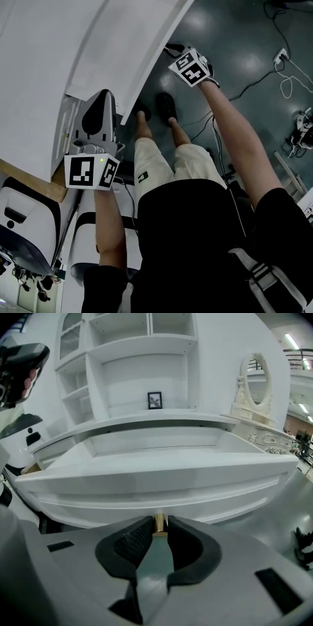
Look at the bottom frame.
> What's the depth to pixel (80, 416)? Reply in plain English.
About 675 mm.
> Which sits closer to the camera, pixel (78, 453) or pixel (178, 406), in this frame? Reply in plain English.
Pretty sure it's pixel (78, 453).
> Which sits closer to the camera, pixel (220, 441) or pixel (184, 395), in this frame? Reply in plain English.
The closer one is pixel (220, 441).
